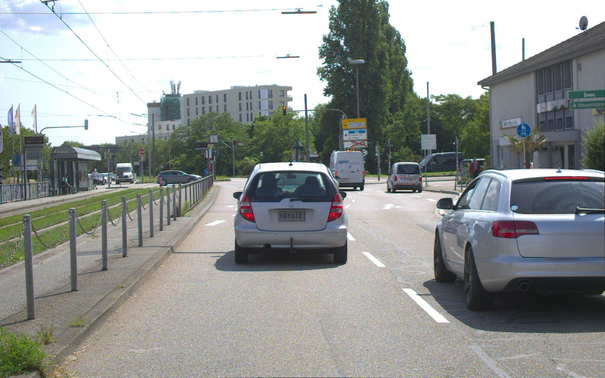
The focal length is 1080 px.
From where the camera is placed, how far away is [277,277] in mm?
14628

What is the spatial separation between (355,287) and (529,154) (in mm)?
41436

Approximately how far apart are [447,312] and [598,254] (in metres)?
1.95

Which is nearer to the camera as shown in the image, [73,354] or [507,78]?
[73,354]

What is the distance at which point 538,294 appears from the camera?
392 inches

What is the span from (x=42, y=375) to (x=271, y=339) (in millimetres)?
2557

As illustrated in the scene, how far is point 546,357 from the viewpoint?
8618mm

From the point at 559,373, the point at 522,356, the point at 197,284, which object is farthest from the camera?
the point at 197,284

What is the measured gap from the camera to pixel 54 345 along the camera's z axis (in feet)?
27.4

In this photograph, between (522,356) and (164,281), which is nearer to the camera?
(522,356)

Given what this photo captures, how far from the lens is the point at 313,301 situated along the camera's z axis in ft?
39.4

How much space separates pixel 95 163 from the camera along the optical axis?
78.7 meters

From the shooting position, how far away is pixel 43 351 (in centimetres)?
742

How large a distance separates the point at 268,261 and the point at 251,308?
5681 millimetres

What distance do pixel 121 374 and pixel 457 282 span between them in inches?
254

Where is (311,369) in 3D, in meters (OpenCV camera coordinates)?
(0.08, 1.36, 8.01)

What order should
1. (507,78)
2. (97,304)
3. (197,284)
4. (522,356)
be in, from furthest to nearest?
(507,78)
(197,284)
(97,304)
(522,356)

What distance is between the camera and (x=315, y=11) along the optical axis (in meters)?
50.9

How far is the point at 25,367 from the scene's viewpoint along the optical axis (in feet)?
23.9

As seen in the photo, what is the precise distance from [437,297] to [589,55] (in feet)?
141

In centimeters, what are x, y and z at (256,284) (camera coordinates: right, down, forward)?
(-56, 125, 1368)

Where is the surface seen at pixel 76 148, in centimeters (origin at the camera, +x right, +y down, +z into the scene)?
(-1385, -223, 6678)

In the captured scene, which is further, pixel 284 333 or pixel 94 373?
pixel 284 333
